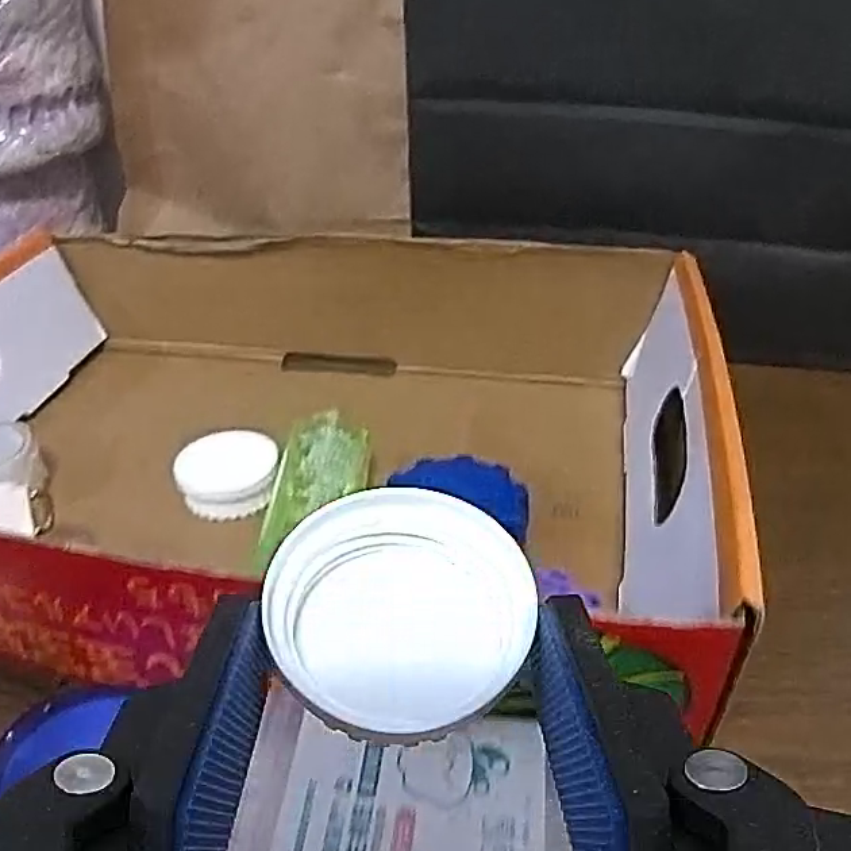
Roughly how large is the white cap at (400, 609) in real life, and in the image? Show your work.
Physical span ≈ 3.9 cm
Edge pixels: (306, 703), (491, 519)
Span in pixels = √((491 − 306)² + (703 − 519)²) = 261 px
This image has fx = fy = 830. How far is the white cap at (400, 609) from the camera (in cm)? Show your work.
Depth = focal length × physical span ÷ span in pixels = 830 × 3.9 ÷ 261 = 12.4 cm
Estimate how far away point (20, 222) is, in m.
0.481
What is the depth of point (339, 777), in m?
0.163
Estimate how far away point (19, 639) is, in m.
0.224
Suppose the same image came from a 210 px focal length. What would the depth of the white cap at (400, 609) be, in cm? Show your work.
Depth = focal length × physical span ÷ span in pixels = 210 × 3.9 ÷ 261 = 3.1 cm
